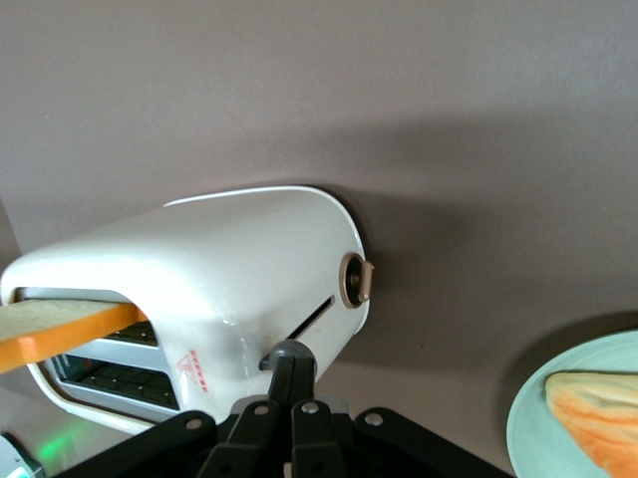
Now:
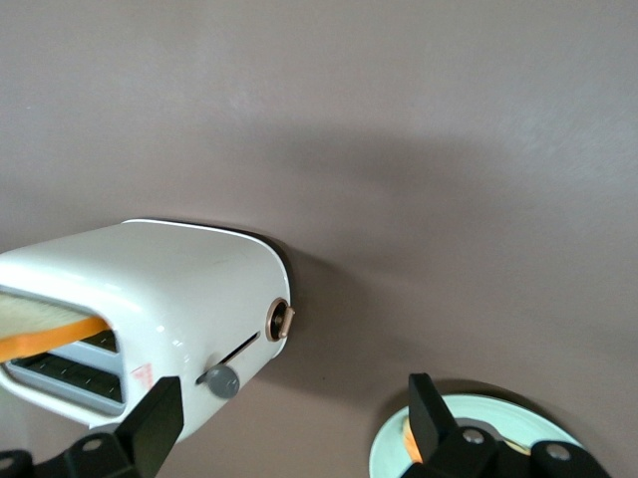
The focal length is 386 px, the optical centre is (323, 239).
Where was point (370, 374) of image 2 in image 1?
[485, 331]
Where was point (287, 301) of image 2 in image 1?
[361, 255]
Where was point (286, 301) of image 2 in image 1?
[360, 255]
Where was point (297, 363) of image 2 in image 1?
[387, 334]
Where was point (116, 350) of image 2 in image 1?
[156, 341]
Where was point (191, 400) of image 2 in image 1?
[260, 392]
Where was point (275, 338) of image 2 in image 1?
[355, 303]
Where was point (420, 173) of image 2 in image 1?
[510, 37]
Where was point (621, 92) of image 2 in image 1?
out of view
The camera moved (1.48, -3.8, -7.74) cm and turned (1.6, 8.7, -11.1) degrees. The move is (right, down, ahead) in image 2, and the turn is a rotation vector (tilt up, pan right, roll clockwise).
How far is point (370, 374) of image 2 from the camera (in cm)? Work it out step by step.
Match in image 1: (485, 331)
Lens distortion: small
Corrected for the turn = (485, 331) rotated by (-1.6, -8.7, 11.1) degrees = (401, 361)
Disparity in x = 401 - 370 = 31 px
Pixels from centre = 401 - 323 = 78 px
Depth = (focal length × move right - pixels from centre × move ahead) / disparity = (386 × 1.48 - 78 × (-7.74)) / 31 = (571.28 - (-603.72)) / 31 = 1175 / 31 = 37.9 cm
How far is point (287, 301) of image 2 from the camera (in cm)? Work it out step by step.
Match in image 1: (361, 255)
Lens distortion: small
Corrected for the turn = (361, 255) rotated by (-1.6, -8.7, 11.1) degrees = (298, 267)
Disparity in y = 267 - 301 = -34 px
Pixels from centre = 267 - 239 = 28 px
Depth = (focal length × move down - pixels from centre × move ahead) / disparity = (386 × (-3.8) - 28 × (-7.74)) / (-34) = (-1466.8 - (-216.72)) / (-34) = -1250.08 / (-34) = 36.8 cm
